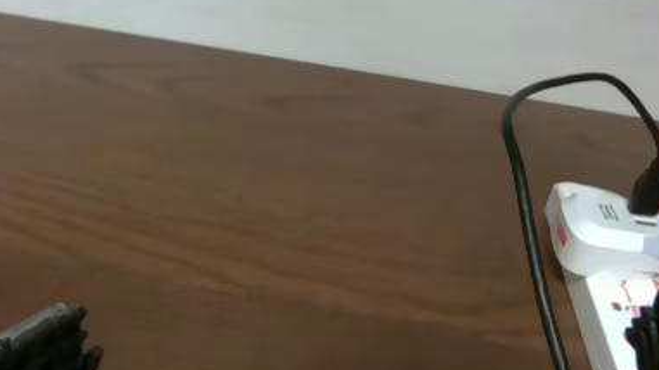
Prompt: Estimate the true distance between the spot at (118, 59) and the socket at (613, 305).
Response: about 500mm

Prompt: I want to know how far the spot at (526, 9) is from the camera.
Response: about 558mm

Prompt: i need the depth for the socket at (613, 305)
Response: about 315mm

Prompt: If you measured straight from the spot at (312, 135) to the spot at (130, 4) with a ruler, what would you get?
Response: about 286mm

Prompt: What's the spatial distance between the spot at (526, 9) and the spot at (632, 37)?
Response: about 113mm

Prompt: How far does the camera sit from the spot at (312, 135)?
Response: about 486mm

Prompt: Depth check: which is nearer the camera, the spot at (2, 192) or the spot at (118, 59)?
Response: the spot at (2, 192)

Prompt: Camera distance of the spot at (286, 101)?
Response: about 538mm

